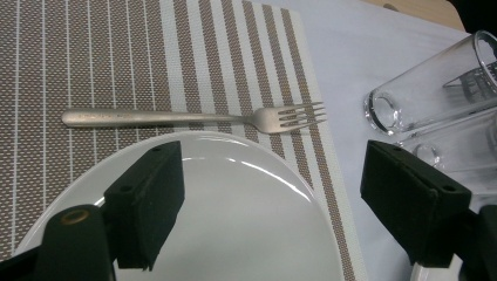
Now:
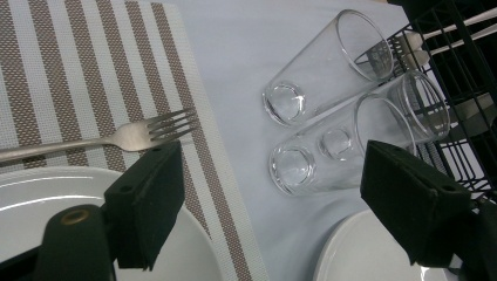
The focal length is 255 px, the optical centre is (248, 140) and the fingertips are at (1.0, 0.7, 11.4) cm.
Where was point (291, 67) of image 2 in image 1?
[394, 82]
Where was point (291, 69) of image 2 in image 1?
[393, 84]
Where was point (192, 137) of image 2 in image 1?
[309, 130]
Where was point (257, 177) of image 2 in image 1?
[357, 176]
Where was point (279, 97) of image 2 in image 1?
[379, 107]
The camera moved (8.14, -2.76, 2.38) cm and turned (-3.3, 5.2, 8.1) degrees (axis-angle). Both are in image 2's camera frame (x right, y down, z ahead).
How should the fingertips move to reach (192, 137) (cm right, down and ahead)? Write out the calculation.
In image 1: (309, 130)
Lens distortion: small
Without the rotation = (309, 130) rotated by (3.3, -5.2, -8.1) degrees = (282, 109)
Disparity in x = 282 − 192 = 90 px
Pixels from centre = 282 − 248 = 34 px
Depth = (focal length × move right − pixels from centre × move ahead) / disparity = (255 × 8.14 − 34 × 2.38) / 90 = (2075.7 − 80.92) / 90 = 1994.78 / 90 = 22.2 cm
Right of the camera = (x − centre x) × depth / focal length = (192 − 248) × 22.2 / 255 = -4.9 cm
Down from the camera = (y − centre y) × depth / focal length = (137 − 140) × 22.2 / 255 = -0.3 cm
Offset = (right, down, depth) − fingertips = (-4.9, -0.3, 22.2) − (1.0, 0.7, 11.4) = (-5.9, -1.0, 10.8) cm
Between the fingers? no
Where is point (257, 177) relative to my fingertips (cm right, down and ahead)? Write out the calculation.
In image 1: (357, 176)
Lens distortion: small
Without the rotation = (357, 176) rotated by (3.3, -5.2, -8.1) degrees = (333, 147)
Disparity in x = 333 − 257 = 76 px
Pixels from centre = 333 − 248 = 85 px
Depth = (focal length × move right − pixels from centre × move ahead) / disparity = (255 × 8.14 − 85 × 2.38) / 76 = (2075.7 − 202.3) / 76 = 1873.4 / 76 = 24.7 cm
Right of the camera = (x − centre x) × depth / focal length = (257 − 248) × 24.7 / 255 = 0.9 cm
Down from the camera = (y − centre y) × depth / focal length = (177 − 140) × 24.7 / 255 = 3.6 cm
Offset = (right, down, depth) − fingertips = (0.9, 3.6, 24.7) − (1.0, 0.7, 11.4) = (-0.1, 2.9, 13.3) cm
Between the fingers? no
